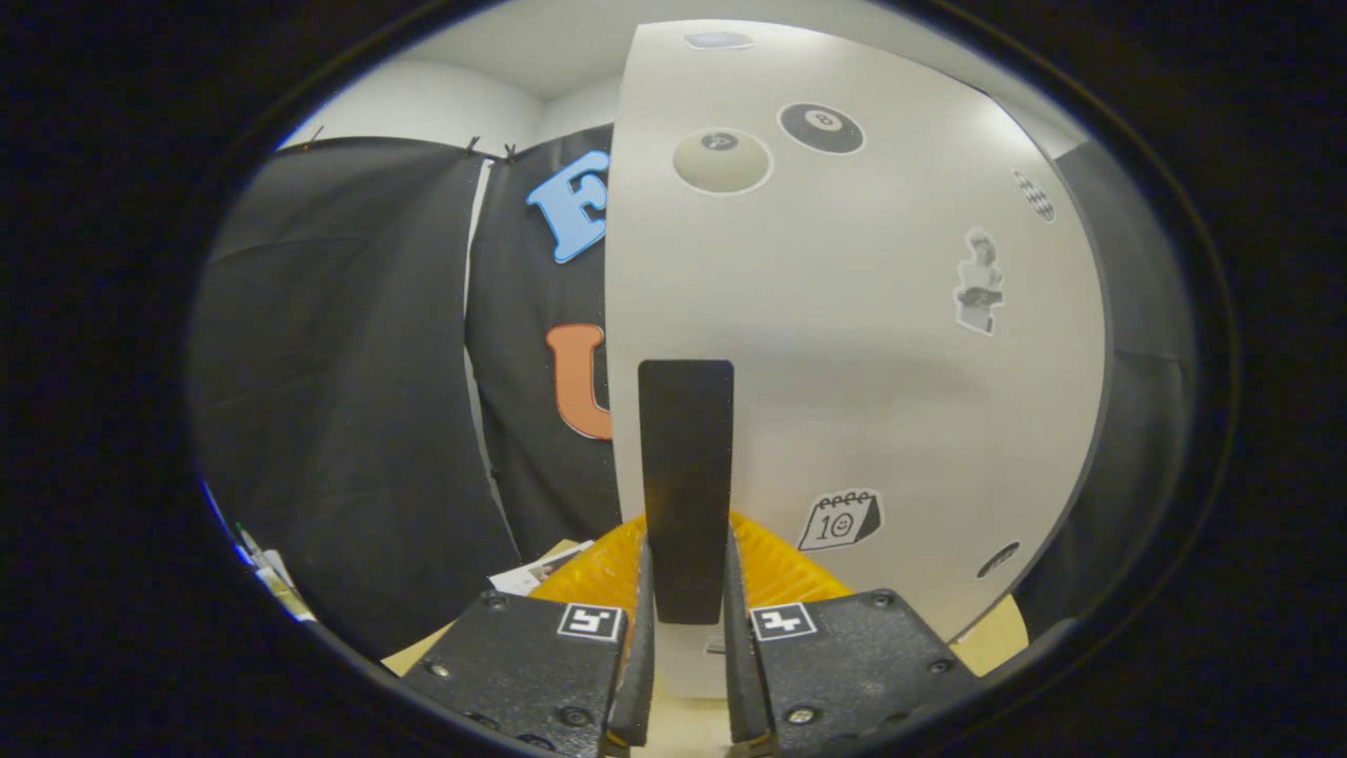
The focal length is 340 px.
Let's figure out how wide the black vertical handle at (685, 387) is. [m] 0.03 meters.
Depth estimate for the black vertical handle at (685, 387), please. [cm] 12 centimeters.
